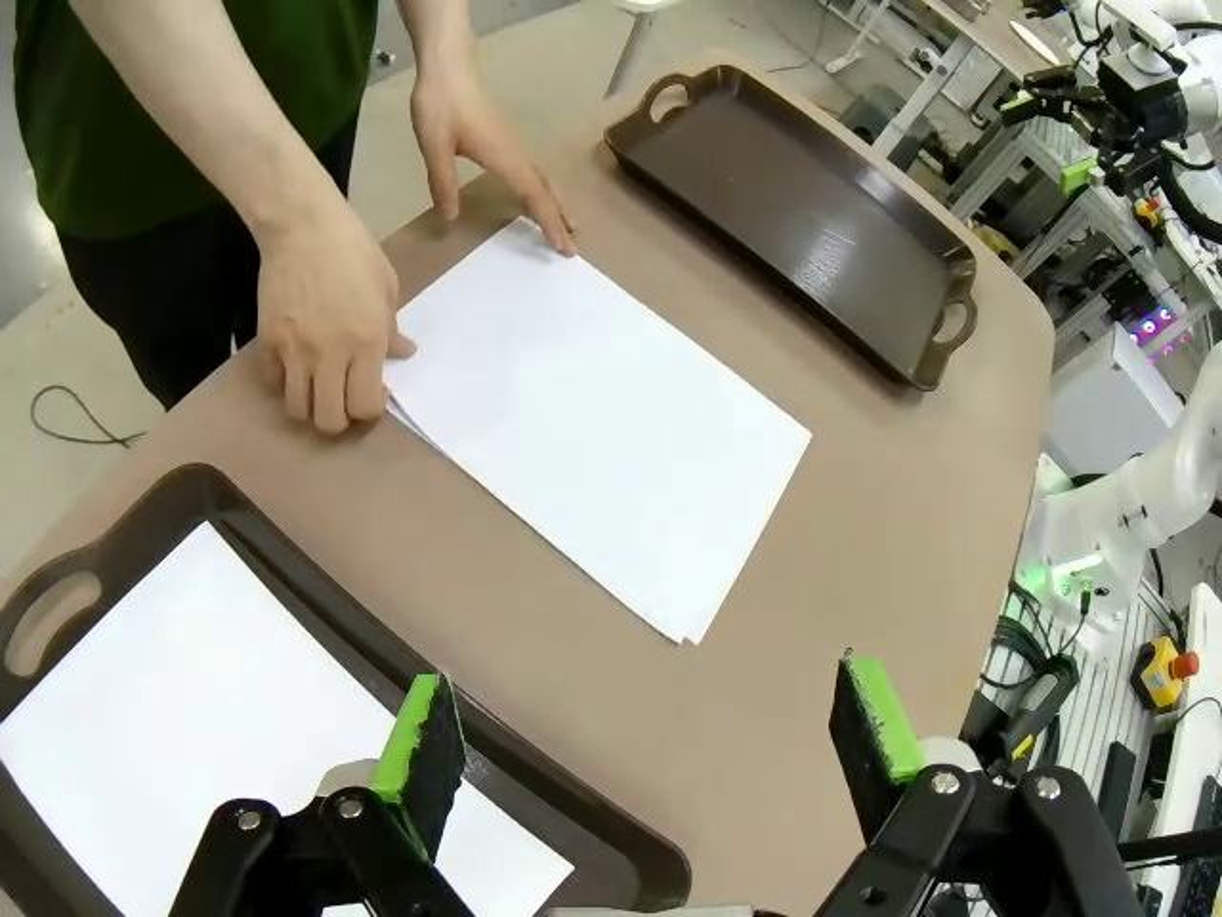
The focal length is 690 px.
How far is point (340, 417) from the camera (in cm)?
40.2
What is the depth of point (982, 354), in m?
0.691
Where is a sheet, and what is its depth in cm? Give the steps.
Location: (631, 447)
Edges: (426, 291), (753, 546)
Size in pixels = sqrt((753 - 426)^2 + (546 - 291)^2) = 415 px
Real size ≈ 30.2 cm
Depth = focal length * real size / size in pixels = 690 * 30.2 / 415 = 50.2 cm
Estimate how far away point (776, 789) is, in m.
0.415
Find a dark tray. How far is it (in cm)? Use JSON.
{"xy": [625, 868], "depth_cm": 36.1}
